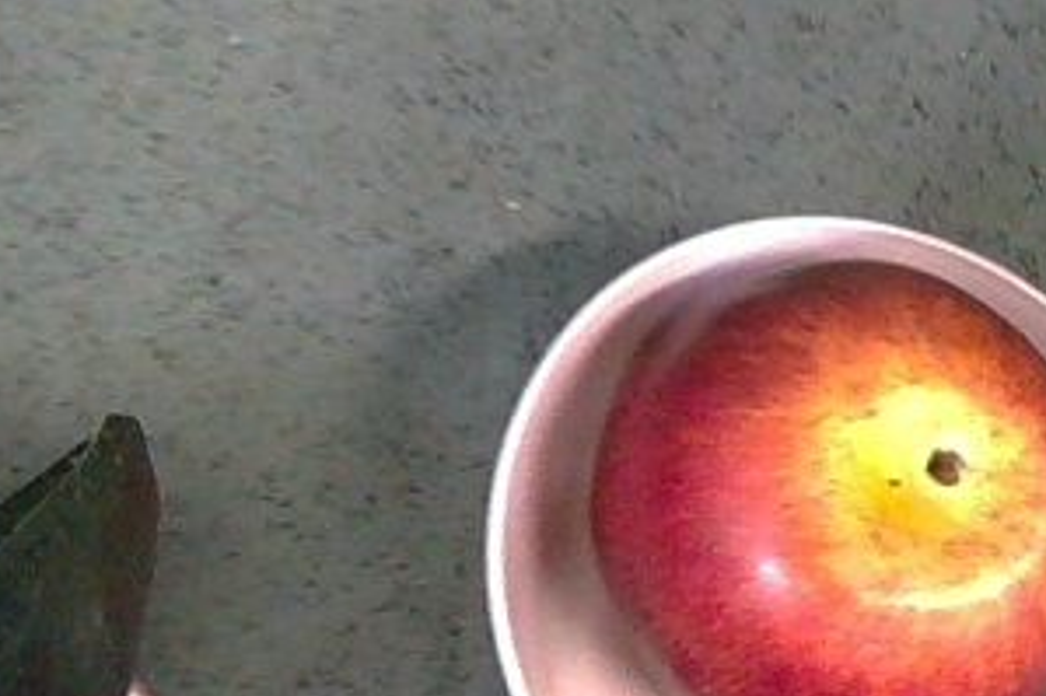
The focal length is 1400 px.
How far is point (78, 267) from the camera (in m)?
0.275
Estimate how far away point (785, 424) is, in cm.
19.8
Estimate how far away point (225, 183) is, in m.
0.289
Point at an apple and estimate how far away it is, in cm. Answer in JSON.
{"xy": [844, 477], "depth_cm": 19.5}
